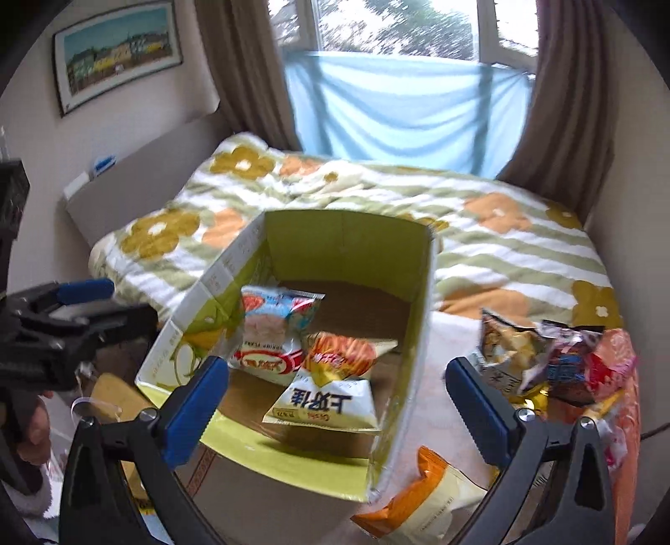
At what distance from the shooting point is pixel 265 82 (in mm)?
970

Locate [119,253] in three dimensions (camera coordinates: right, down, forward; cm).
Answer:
(-74.1, -11.1, 65.3)

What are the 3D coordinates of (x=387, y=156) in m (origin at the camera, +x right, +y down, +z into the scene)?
(0.287, -0.694, 1.250)

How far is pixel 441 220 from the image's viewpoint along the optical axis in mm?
759

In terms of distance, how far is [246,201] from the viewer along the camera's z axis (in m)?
0.89

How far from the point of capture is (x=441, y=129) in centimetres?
105.0

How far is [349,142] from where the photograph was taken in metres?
1.26

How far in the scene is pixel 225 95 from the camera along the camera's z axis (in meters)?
1.03

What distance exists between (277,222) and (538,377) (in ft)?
1.27

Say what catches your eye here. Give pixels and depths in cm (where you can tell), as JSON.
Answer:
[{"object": "red-and-white shrimp-flake bag", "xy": [272, 336], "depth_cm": 27.1}, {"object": "bed", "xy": [503, 252], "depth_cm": 63.8}, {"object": "yellow-and-orange chip bag", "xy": [335, 386], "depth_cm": 21.6}, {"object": "cardboard box", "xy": [352, 256], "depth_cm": 35.5}, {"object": "orange-and-cream packet", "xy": [423, 503]}]

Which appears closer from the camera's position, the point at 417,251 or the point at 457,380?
the point at 457,380

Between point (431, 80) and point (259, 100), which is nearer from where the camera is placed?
point (431, 80)

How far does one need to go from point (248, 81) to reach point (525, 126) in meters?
1.33

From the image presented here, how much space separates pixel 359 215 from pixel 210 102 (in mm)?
1385

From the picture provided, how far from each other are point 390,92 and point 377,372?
1.31 meters

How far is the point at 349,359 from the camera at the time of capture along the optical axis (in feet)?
0.77

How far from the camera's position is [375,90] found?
1016mm

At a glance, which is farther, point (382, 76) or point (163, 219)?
point (382, 76)
